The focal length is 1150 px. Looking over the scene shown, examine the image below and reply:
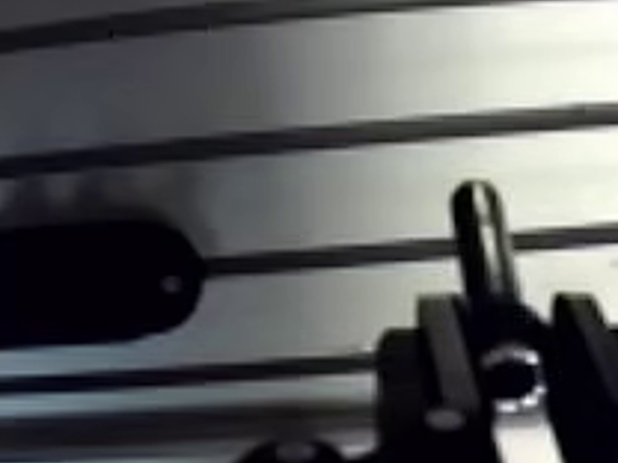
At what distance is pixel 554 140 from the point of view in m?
0.410

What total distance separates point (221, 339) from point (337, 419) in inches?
2.40

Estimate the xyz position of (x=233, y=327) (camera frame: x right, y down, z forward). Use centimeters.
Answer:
(-3.0, 3.8, 45.2)

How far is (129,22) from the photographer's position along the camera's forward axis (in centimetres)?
39.5

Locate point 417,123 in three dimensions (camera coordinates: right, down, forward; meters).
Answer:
(0.039, -0.039, 0.414)

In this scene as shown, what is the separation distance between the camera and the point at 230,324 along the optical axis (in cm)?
45.1

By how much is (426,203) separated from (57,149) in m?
0.138

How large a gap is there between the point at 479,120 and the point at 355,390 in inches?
5.00

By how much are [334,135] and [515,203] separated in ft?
0.238

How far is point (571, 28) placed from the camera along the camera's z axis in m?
0.389

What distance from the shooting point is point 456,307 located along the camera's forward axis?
170 mm

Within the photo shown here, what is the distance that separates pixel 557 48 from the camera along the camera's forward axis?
393mm

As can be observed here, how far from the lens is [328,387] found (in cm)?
46.6

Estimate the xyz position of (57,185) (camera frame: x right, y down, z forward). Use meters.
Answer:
(-0.095, -0.017, 0.424)

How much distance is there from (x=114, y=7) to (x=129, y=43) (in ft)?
0.047

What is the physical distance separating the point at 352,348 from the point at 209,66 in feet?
0.427

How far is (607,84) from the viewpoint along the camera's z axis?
39.9 cm

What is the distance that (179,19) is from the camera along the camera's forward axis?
395mm
